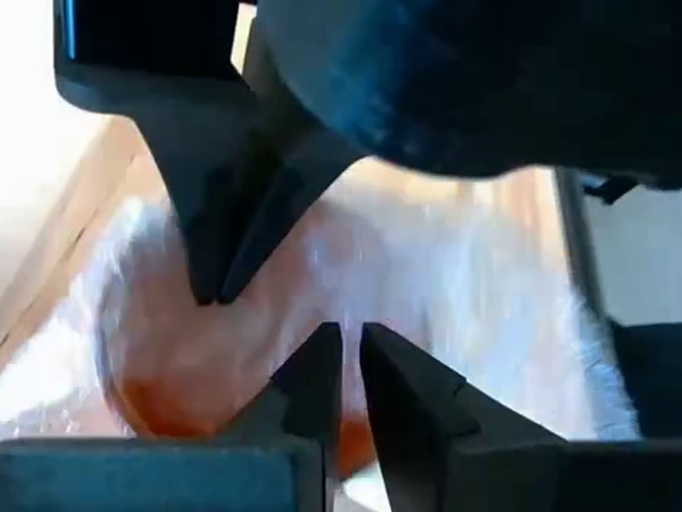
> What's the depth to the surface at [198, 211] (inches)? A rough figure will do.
4
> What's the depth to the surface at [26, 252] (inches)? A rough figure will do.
8
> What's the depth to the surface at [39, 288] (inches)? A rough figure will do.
8
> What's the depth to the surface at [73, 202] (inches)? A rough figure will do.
9
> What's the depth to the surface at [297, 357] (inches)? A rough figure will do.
3
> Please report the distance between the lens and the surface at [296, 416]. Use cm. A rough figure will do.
6
